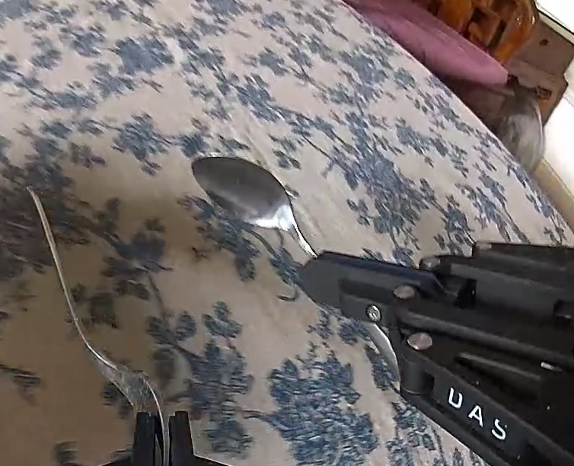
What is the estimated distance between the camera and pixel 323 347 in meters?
0.22

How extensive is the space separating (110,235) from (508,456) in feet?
0.64

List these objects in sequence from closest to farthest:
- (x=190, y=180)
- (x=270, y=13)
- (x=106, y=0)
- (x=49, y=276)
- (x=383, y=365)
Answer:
(x=49, y=276) → (x=383, y=365) → (x=190, y=180) → (x=106, y=0) → (x=270, y=13)

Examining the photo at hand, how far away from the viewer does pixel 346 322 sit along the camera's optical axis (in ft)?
0.77

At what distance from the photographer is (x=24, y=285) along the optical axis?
0.605 feet

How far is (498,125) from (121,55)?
3.921ft

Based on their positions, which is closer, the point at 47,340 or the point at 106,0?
the point at 47,340

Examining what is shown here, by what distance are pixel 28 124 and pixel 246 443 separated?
23.0cm

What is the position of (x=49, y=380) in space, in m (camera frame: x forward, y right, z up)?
(0.160, -0.093, -0.057)

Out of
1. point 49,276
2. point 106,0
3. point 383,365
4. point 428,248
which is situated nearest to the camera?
point 49,276

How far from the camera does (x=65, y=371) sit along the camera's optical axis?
166 millimetres

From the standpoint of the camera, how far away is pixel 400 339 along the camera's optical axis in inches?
5.26

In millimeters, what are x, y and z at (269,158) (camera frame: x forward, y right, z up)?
(304, -10, 48)

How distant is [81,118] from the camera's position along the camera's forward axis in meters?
0.28

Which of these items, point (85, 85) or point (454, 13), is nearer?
point (85, 85)

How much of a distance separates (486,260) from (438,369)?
2.69 inches

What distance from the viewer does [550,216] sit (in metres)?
0.41

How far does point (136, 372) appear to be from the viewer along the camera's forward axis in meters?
0.18

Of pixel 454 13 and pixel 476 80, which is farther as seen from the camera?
pixel 454 13

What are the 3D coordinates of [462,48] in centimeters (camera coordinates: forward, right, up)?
(105.2, 45.8, 46.2)

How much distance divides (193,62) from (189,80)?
35mm

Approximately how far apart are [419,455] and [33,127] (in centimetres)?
28.6

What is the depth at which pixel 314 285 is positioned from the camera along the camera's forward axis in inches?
7.26
